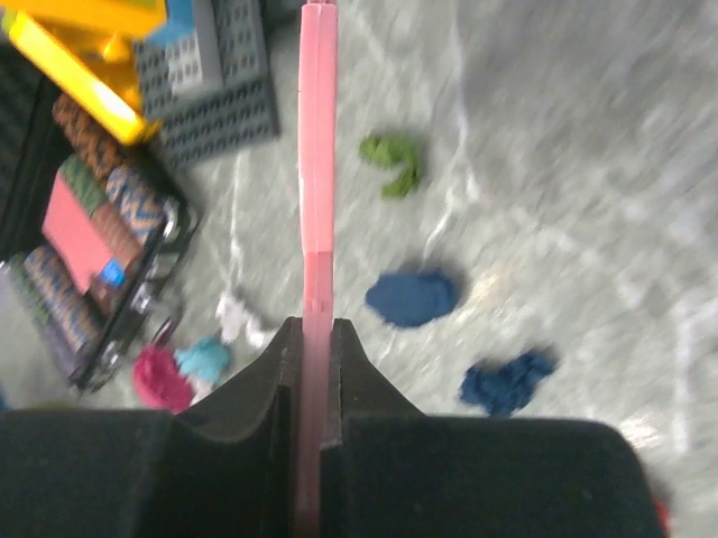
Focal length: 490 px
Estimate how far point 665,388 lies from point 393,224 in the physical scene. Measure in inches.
7.3 inches.
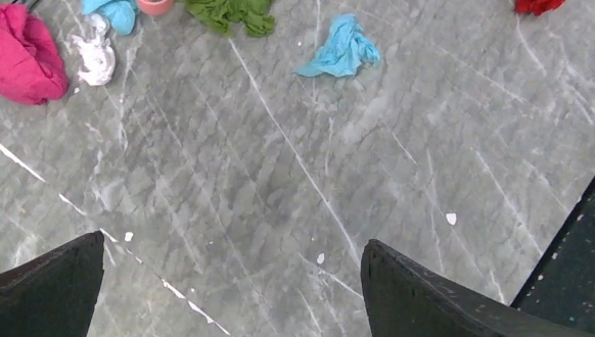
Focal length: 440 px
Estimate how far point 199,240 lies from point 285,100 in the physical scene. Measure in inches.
5.0 inches.
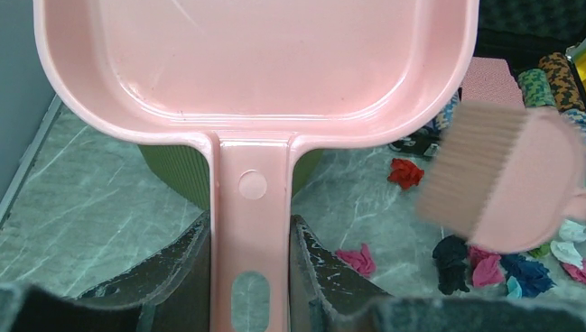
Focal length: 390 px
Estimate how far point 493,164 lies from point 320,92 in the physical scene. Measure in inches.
9.2 inches.
